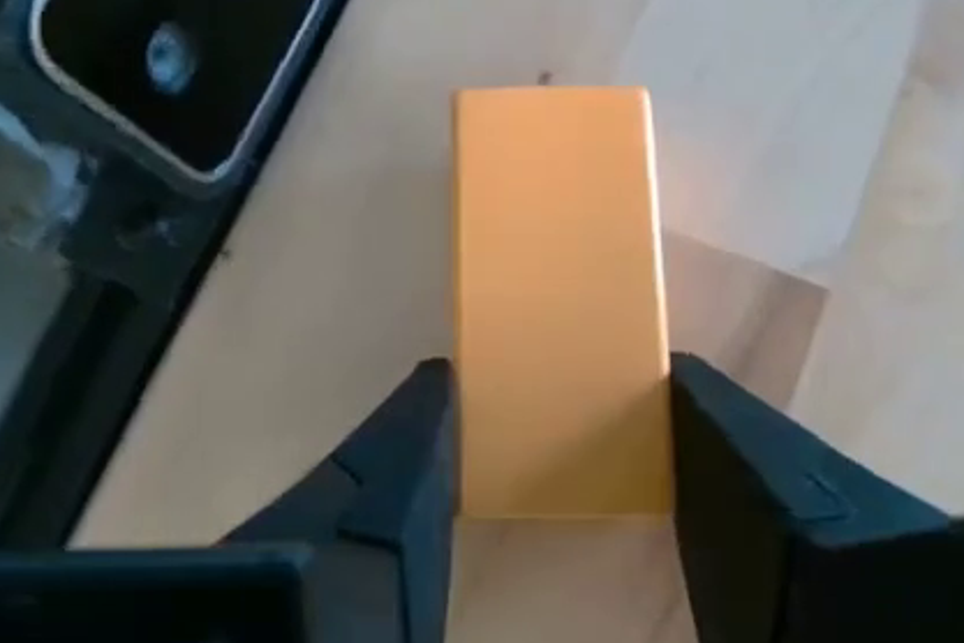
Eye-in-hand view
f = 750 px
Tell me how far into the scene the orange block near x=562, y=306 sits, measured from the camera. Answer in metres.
Depth: 0.098 m.

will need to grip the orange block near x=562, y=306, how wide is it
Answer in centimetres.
I'd estimate 2.7 cm.

